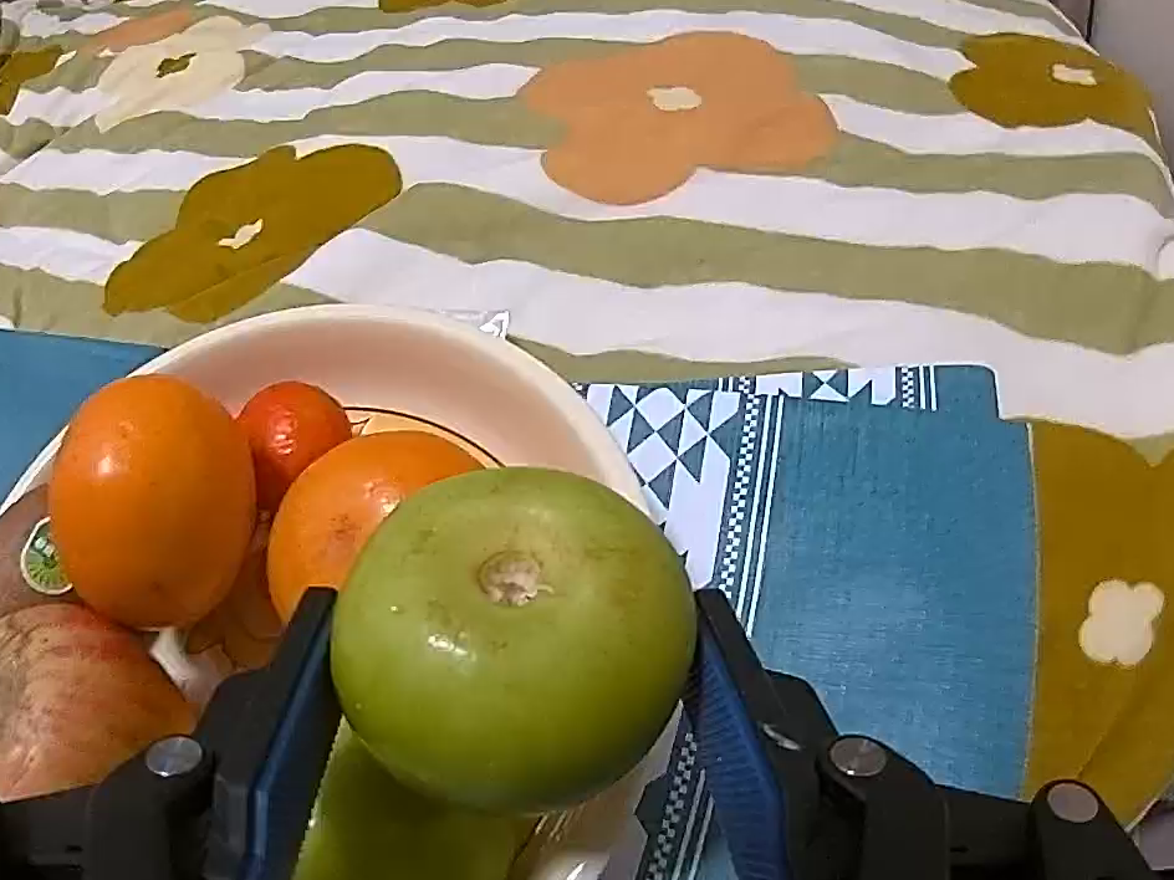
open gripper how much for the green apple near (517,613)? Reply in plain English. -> The physical width of the green apple near (517,613) comes out to 4.8 cm.
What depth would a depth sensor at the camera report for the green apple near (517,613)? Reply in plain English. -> Looking through the camera, the green apple near (517,613) is about 9.3 cm away.
